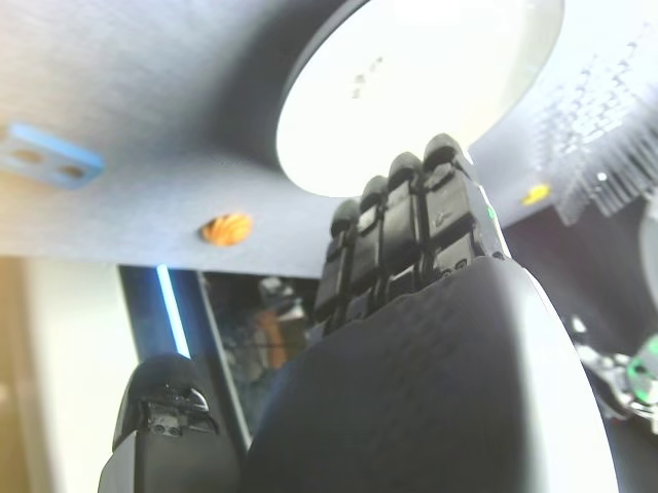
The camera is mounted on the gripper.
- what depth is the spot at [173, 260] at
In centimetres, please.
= 32.6
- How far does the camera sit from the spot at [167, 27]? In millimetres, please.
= 138
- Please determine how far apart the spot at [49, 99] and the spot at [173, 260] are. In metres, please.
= 0.199
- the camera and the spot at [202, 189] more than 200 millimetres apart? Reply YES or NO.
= YES
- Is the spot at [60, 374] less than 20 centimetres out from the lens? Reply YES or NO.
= NO
